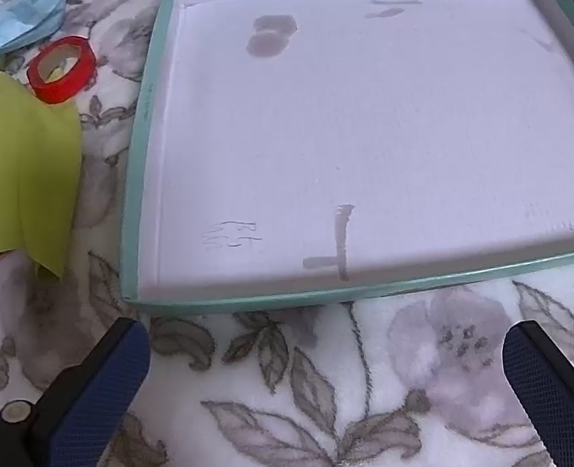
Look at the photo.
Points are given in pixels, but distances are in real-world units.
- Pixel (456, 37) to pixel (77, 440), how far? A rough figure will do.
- About 0.29 m
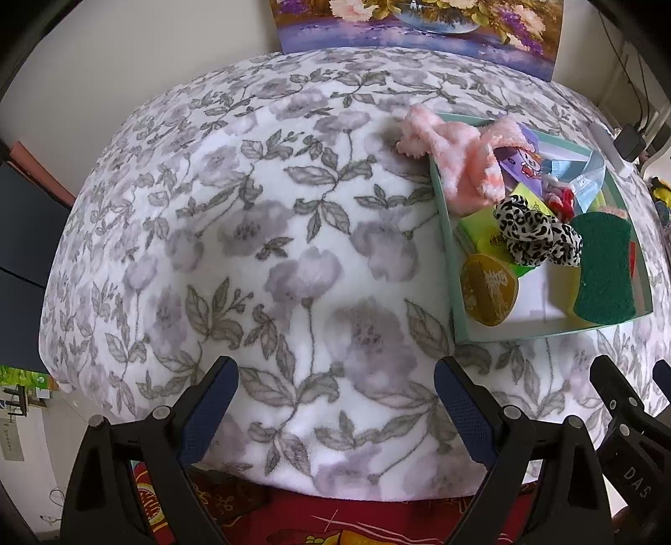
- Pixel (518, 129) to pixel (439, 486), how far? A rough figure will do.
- About 0.33 m
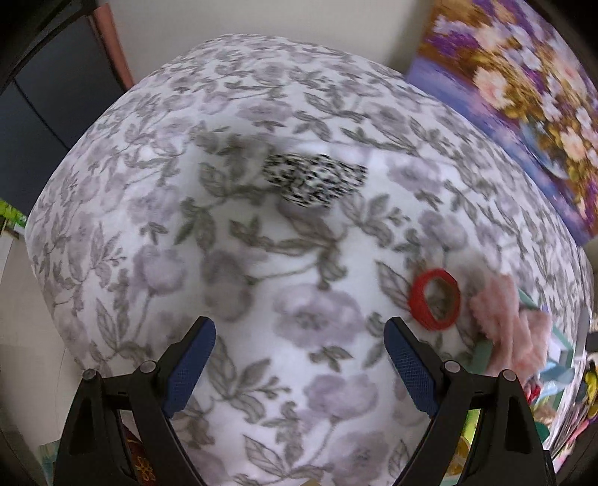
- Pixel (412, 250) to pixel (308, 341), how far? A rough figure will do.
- About 0.13 m
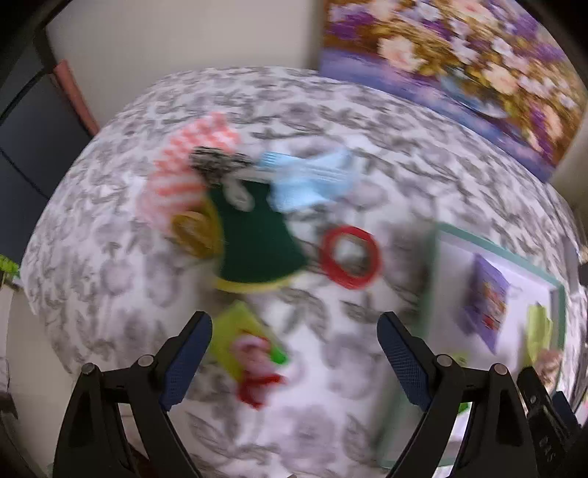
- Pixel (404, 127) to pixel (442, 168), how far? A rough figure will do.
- About 0.09 m
